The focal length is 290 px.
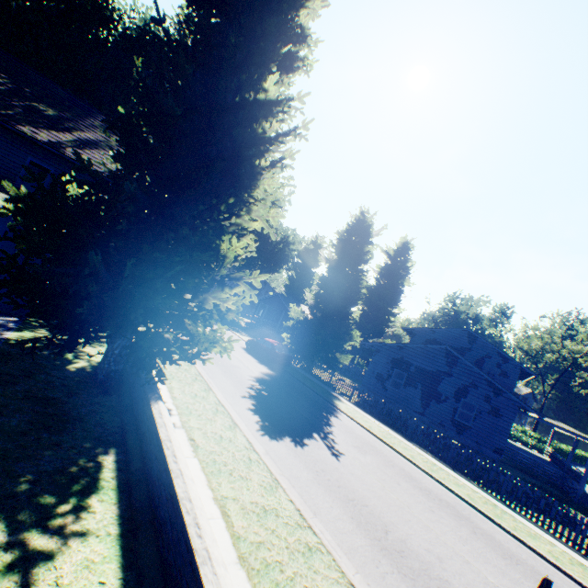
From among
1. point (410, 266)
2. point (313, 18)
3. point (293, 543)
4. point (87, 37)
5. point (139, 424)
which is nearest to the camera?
point (293, 543)

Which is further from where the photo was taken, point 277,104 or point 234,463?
point 277,104

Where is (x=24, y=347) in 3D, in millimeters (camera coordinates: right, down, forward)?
(-5618, 1120, 6125)

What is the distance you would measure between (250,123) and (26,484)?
9.00 meters

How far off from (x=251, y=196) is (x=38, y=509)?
26.0ft

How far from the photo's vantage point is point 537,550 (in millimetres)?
9609

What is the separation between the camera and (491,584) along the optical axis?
6898mm

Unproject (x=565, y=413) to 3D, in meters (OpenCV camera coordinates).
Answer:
(69.20, 30.56, 74.94)

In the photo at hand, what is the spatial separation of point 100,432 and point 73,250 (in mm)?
3951

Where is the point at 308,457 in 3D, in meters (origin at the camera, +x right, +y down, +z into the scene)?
(0.46, 5.27, 9.45)

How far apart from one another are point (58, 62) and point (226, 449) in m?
25.9

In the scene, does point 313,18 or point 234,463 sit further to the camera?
point 313,18

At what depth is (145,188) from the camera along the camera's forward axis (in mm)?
7242

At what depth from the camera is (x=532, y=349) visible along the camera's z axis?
52938 millimetres

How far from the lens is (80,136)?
53.3 ft

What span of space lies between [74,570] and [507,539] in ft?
40.9

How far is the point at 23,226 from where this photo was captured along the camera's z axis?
7.56 metres

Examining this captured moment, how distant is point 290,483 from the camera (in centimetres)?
758

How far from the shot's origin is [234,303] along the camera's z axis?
10891mm

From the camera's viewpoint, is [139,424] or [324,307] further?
[324,307]

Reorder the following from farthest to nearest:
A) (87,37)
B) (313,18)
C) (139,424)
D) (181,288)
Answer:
1. (87,37)
2. (313,18)
3. (181,288)
4. (139,424)

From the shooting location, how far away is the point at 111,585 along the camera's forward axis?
3.63m

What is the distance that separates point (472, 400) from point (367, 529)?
17653mm
